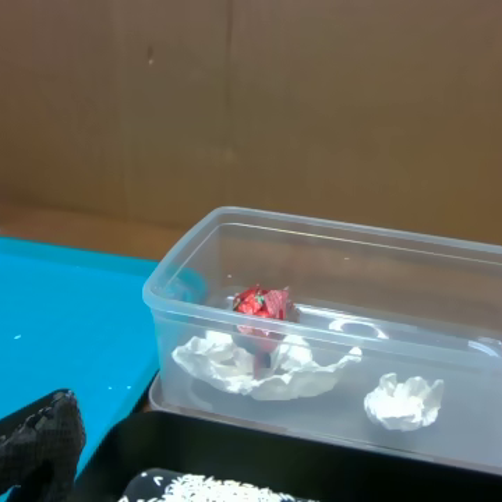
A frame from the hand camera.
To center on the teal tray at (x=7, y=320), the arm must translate left.
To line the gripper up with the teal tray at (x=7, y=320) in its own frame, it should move 10.5 in left and 6.2 in down.
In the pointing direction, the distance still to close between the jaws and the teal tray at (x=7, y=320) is 10.8 in.
